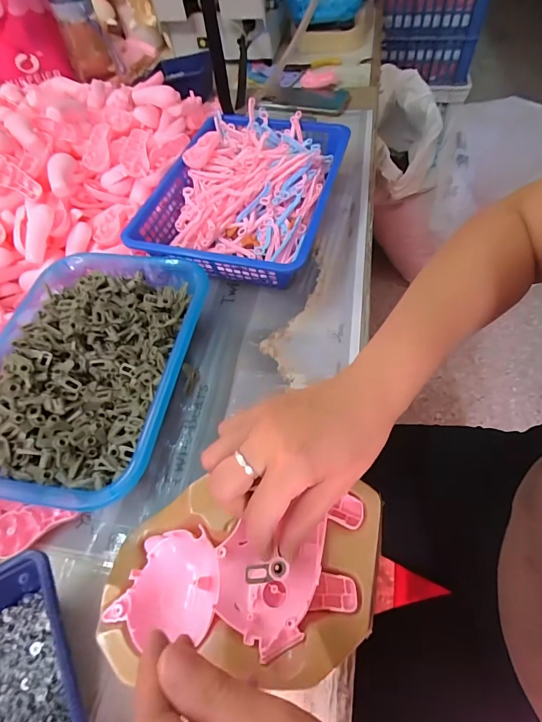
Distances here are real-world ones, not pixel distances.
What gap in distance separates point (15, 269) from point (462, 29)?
1.344 m

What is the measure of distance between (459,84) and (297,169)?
1.169 m

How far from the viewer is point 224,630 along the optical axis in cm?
24.2

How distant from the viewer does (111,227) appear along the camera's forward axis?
47.5 cm

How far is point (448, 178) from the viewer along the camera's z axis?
1118 mm

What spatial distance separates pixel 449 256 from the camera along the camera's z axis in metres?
0.308

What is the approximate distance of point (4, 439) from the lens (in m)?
0.325

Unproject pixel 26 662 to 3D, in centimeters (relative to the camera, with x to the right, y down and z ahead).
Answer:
(-16.5, 20.3, 26.9)

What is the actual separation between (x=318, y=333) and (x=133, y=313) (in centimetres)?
19.6

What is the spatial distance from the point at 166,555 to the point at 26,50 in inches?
31.60

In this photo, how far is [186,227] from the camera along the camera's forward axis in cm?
48.5

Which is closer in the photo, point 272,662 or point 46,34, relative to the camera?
point 272,662

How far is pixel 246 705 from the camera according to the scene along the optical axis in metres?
0.164

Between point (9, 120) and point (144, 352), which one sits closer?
point (144, 352)

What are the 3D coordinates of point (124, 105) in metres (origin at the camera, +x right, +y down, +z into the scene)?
(-0.208, -0.364, 0.556)

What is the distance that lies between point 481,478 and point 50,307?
0.546 m

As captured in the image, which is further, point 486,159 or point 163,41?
point 486,159

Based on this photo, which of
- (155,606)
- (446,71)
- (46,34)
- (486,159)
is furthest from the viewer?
(446,71)

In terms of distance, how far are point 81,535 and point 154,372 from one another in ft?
0.485

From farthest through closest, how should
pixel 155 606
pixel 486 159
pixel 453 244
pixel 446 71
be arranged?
pixel 446 71, pixel 486 159, pixel 453 244, pixel 155 606

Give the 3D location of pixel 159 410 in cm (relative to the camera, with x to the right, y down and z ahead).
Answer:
(-9.7, 4.4, 34.3)

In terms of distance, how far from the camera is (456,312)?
0.288 meters

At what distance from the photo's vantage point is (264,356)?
0.406m
